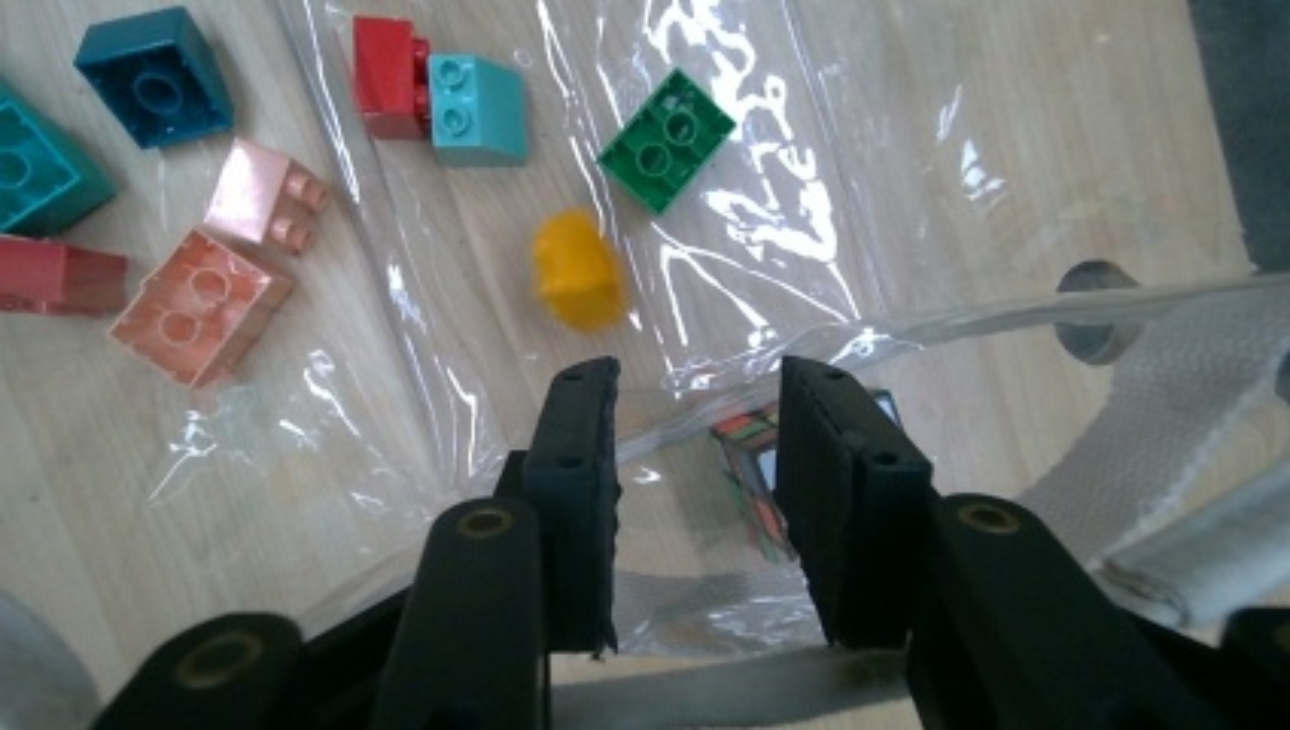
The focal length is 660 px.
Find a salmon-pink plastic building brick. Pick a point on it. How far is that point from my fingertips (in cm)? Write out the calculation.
Where the fingertips would meet: at (696, 404), depth ≈ 11.2 cm
Salmon-pink plastic building brick: at (190, 326), depth ≈ 22.5 cm
Ahead = object depth - fingertip depth = 22.5 - 11.2 = 11.3 cm
Right of the fingertips ≈ -16.4 cm
Down from the fingertips ≈ -2.0 cm
Straight-line distance = sqrt(ahead^2 + right^2 + down^2) = sqrt(11.3^2 + (-16.4)^2 + (-2.0)^2) = 20.0 cm
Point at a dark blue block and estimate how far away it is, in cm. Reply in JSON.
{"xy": [144, 59], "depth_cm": 21.8}
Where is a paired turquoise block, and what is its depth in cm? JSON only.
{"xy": [476, 86], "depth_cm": 22.7}
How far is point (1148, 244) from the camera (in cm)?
31.0
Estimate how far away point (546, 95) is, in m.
0.261
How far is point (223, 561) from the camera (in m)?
0.251
